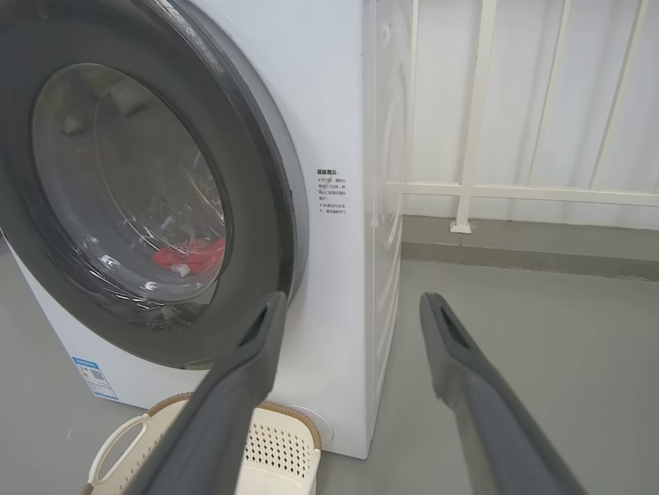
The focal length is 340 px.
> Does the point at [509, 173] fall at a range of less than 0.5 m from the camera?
No
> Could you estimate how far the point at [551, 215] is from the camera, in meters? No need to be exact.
1.28
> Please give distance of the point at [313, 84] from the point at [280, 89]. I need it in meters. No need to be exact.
0.03
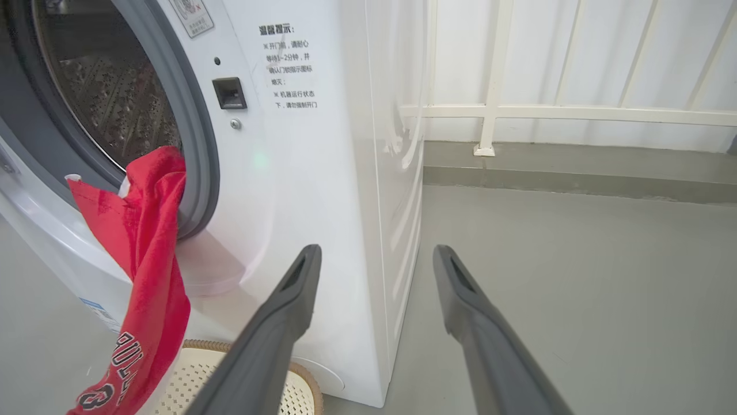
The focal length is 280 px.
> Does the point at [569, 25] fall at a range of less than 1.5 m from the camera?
Yes
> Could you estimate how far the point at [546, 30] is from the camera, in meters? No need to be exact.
0.86
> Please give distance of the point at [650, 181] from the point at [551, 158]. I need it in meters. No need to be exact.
0.29
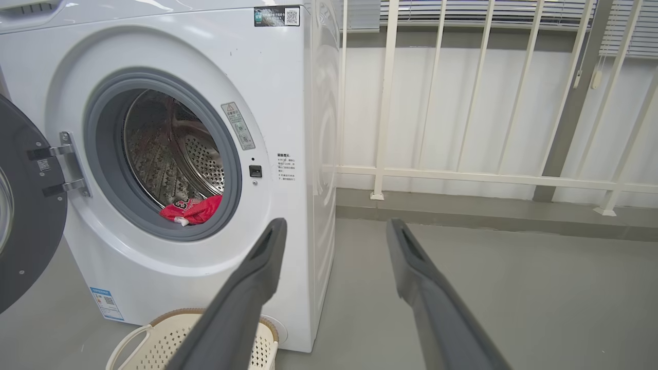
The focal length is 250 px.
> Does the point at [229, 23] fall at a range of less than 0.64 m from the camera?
Yes
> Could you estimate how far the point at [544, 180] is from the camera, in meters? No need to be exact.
1.22
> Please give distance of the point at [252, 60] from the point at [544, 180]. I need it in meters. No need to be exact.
1.47
